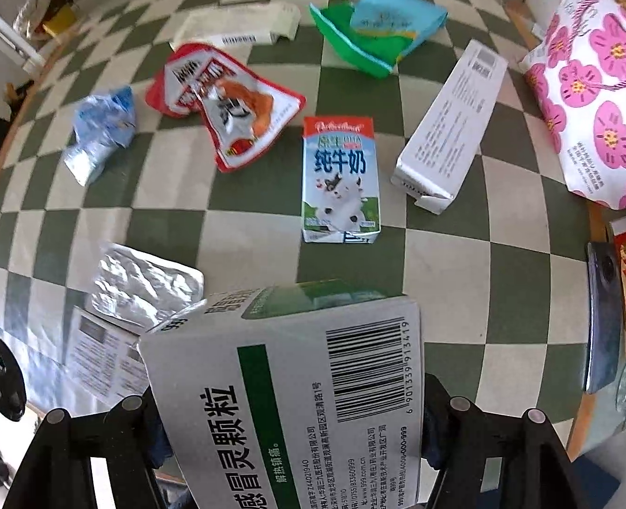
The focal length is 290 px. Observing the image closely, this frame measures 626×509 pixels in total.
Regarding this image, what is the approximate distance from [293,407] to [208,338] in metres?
0.03

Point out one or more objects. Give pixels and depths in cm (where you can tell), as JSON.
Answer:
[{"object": "long white box", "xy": [452, 125], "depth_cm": 18.4}, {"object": "crumpled blue wrapper", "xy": [101, 139], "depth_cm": 21.0}, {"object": "pink-flowered bag", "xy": [601, 102]}, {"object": "dark phone", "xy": [603, 317]}, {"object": "red snack bag", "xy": [223, 102], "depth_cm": 22.4}, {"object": "foil blister pack", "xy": [144, 284], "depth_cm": 20.0}]

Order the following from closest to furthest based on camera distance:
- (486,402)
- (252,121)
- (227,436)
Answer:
(227,436) → (486,402) → (252,121)

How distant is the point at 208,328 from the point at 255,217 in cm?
14.8

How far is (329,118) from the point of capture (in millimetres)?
197

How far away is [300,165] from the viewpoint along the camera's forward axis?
21.4 centimetres

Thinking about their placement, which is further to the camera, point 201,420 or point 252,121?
point 252,121

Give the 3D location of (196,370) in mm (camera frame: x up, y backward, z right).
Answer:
(-30, -65, -30)

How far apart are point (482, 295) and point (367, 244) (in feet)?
0.33

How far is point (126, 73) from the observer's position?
25.1 cm

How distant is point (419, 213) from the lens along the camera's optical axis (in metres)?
0.20

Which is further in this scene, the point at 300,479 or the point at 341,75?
the point at 341,75

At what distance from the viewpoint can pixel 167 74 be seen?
0.21 meters

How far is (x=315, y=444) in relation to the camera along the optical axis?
6.5 cm

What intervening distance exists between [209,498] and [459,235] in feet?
0.73

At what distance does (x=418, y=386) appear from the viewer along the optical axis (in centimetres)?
7.0

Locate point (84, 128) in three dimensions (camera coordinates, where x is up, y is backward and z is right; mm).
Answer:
(141, -211, -240)

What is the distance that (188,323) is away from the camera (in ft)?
0.25
